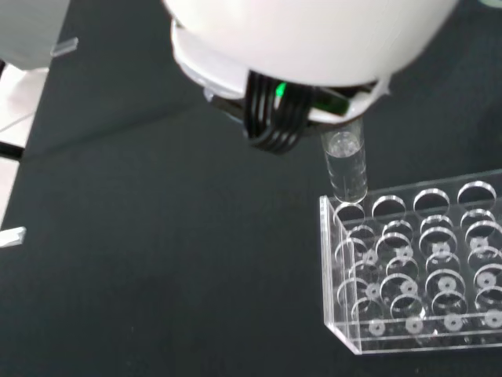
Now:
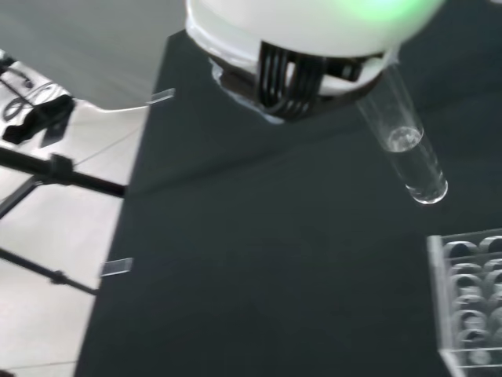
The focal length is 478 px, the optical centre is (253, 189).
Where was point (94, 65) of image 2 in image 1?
[13, 16]
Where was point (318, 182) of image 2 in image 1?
[226, 142]
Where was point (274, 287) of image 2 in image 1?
[173, 256]
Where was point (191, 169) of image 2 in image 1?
[93, 128]
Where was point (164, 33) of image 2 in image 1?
out of view
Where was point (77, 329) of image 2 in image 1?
hidden
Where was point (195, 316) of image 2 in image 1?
[89, 291]
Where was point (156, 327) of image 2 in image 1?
[47, 303]
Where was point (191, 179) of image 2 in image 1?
[93, 139]
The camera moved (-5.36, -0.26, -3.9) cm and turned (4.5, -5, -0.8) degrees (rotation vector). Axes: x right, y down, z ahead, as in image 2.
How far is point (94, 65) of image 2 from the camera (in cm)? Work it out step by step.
Match in image 1: (13, 16)
Lens distortion: small
Without the rotation = (13, 16) rotated by (-4.5, 5, 0.8) degrees = (70, 60)
Shift in x = 70 - 94 = -24 px
Pixels from centre = 70 - 253 = -183 px
Depth = (focal length × move right - pixels from centre × move ahead) / shift = (478 × (-5.36) - (-183) × (-3.9)) / (-24) = (-2562.08 - 713.7) / (-24) = -3275.78 / (-24) = 136.5 cm
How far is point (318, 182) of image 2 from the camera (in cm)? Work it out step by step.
Match in image 1: (226, 142)
Lens distortion: small
Without the rotation = (226, 142) rotated by (-4.5, 5, 0.8) degrees = (268, 180)
Shift in x = 268 - 318 = -50 px
Pixels from centre = 268 - 253 = 15 px
Depth = (focal length × move right - pixels from centre × move ahead) / shift = (478 × (-5.36) - 15 × (-3.9)) / (-50) = (-2562.08 - (-58.5)) / (-50) = -2503.58 / (-50) = 50.1 cm
